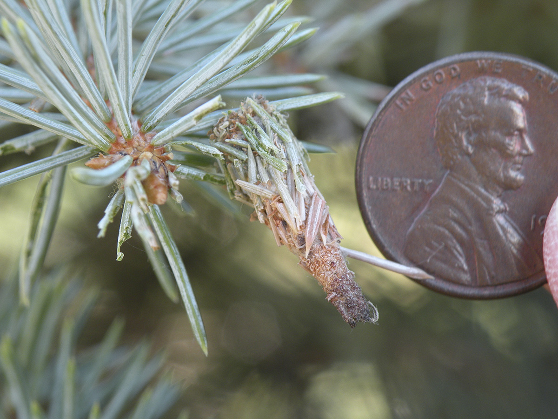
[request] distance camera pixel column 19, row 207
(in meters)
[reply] Seen from the camera, pixel column 19, row 207 lies at a depth of 0.058 meters.
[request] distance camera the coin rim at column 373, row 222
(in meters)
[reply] Seen from the camera, the coin rim at column 373, row 222 lies at a depth of 0.045 meters.
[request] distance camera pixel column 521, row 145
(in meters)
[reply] Seen from the camera, pixel column 521, row 145 lies at a depth of 0.044 meters.
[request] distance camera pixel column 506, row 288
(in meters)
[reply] Seen from the camera, pixel column 506, row 288 lies at a depth of 0.044 meters.
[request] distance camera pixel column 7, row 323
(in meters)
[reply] Seen from the camera, pixel column 7, row 323 lies at a depth of 0.049 meters.
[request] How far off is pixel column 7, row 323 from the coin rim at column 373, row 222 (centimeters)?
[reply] Straight-line distance, the coin rim at column 373, row 222 to pixel column 7, row 323: 3.5 centimeters.
